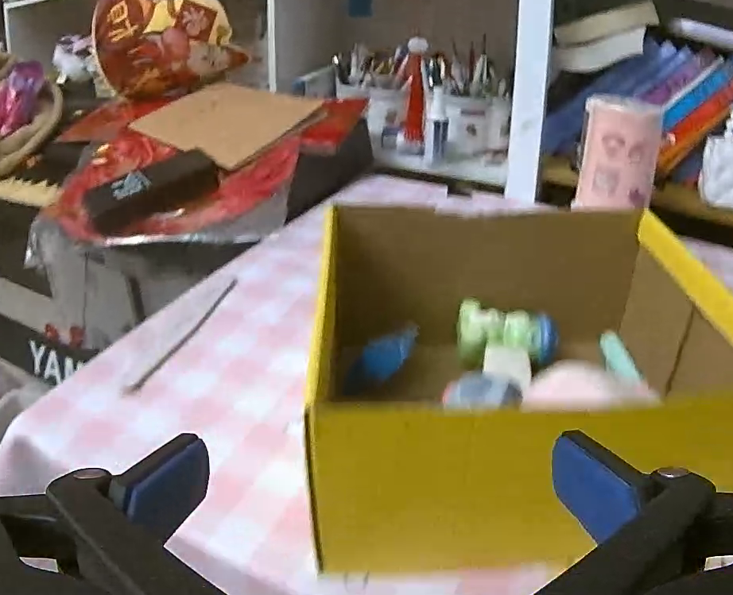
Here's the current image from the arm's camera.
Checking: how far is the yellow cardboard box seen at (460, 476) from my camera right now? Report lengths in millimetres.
248 millimetres

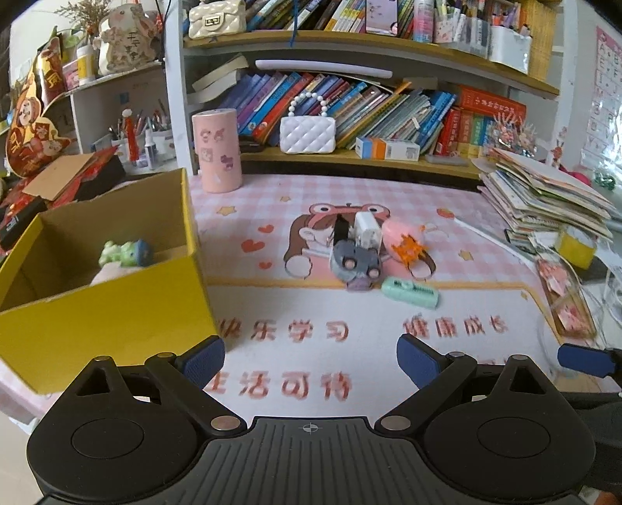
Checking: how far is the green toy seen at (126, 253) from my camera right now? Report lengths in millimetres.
338 millimetres

